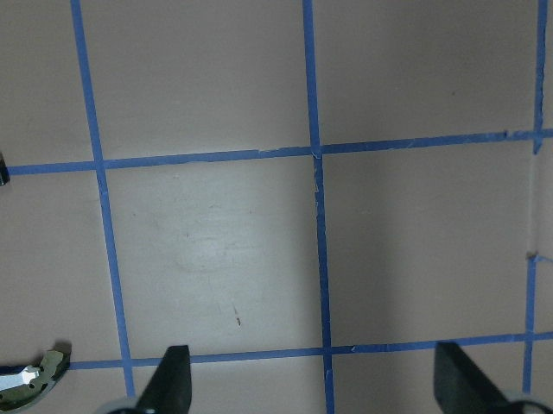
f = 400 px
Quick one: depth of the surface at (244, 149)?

About 44.1 cm

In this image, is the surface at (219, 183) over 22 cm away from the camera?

Yes

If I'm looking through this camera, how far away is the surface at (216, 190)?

About 44.9 cm

